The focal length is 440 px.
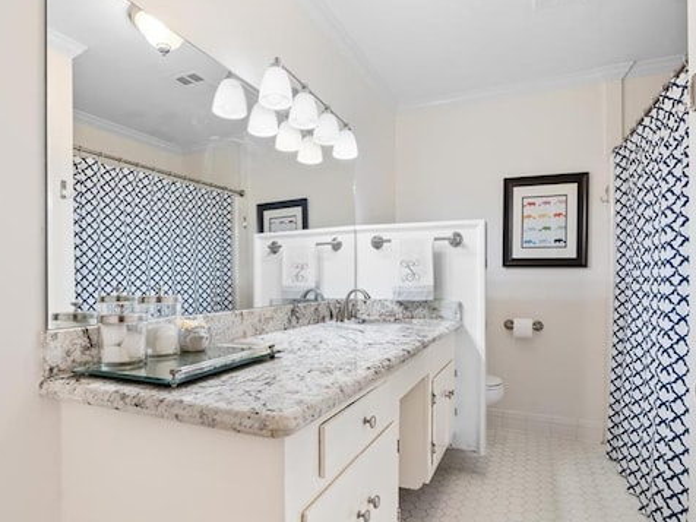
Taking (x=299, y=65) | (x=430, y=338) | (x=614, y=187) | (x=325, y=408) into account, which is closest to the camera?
(x=325, y=408)

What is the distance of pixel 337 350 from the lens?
1.35 m

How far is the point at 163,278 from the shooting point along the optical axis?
4.09 ft

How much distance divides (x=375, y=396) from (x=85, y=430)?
0.66m

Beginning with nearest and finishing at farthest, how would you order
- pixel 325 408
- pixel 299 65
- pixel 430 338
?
pixel 325 408, pixel 430 338, pixel 299 65

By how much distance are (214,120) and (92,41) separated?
1.49 feet

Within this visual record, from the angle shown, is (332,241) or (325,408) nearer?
(325,408)

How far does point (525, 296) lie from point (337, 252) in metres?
1.45

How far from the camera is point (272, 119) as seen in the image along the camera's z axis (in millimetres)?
1820

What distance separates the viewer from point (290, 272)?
1935mm

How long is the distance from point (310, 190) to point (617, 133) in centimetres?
207

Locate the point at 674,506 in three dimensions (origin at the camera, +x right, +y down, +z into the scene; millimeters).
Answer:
(1143, 863, 1563)

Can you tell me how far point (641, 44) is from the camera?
8.40 feet

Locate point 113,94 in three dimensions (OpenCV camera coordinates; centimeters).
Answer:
(-62, -44, 115)

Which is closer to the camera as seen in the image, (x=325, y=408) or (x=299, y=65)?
(x=325, y=408)

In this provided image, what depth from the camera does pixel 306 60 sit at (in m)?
2.15

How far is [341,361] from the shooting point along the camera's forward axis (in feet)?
3.78

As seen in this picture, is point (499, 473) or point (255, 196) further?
point (499, 473)

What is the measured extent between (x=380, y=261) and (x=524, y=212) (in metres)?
1.18

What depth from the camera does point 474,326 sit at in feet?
7.63

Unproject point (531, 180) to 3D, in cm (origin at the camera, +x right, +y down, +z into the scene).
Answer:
(121, -53, 298)

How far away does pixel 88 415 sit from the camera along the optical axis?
903 millimetres

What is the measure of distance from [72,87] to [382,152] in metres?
2.31
